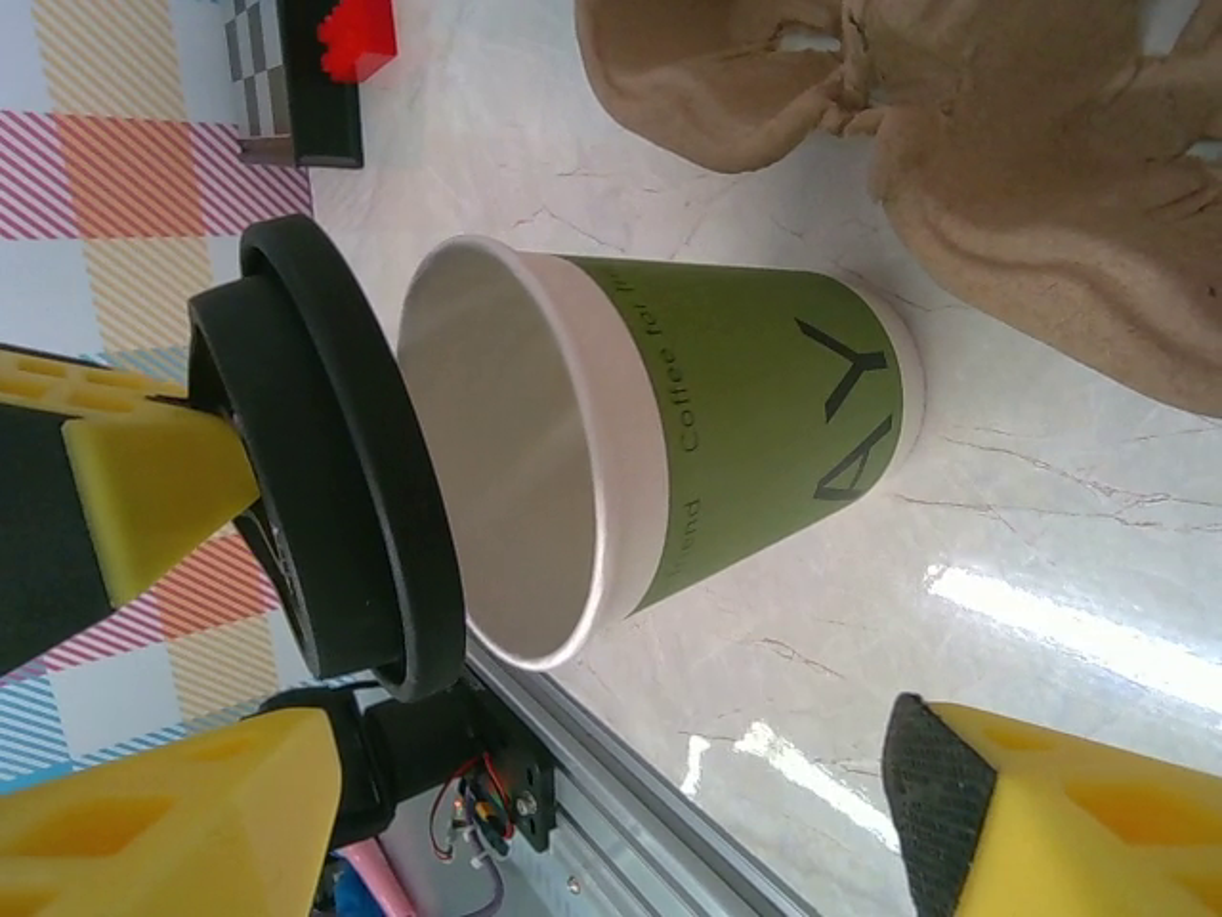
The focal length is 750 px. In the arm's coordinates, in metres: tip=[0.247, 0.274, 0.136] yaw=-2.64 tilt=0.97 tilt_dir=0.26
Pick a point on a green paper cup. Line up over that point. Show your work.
Green paper cup: at (638, 421)
Going straight down, the gripper lands at: (1083, 530)
Error right in the picture ~ -0.029 m
Error up in the picture ~ 0.032 m
Picture right, in the arm's axes = (cos(yaw), sin(yaw)) = (cos(-2.64), sin(-2.64)) = (-0.877, -0.481)
Picture up, in the arm's axes = (-sin(yaw), cos(yaw)) = (0.481, -0.877)
Move = error right * picture right + error up * picture up = -0.029 * (-0.877, -0.481) + 0.032 * (0.481, -0.877) = (0.041, -0.014) m
New position = tip + move = (0.247, 0.274) + (0.041, -0.014) = (0.288, 0.260) m
Length of the move = sqrt(0.041**2 + (-0.014)**2) = 0.043 m
Lined up before moving (within 0.02 m)? 0.043 >= 0.02, so no
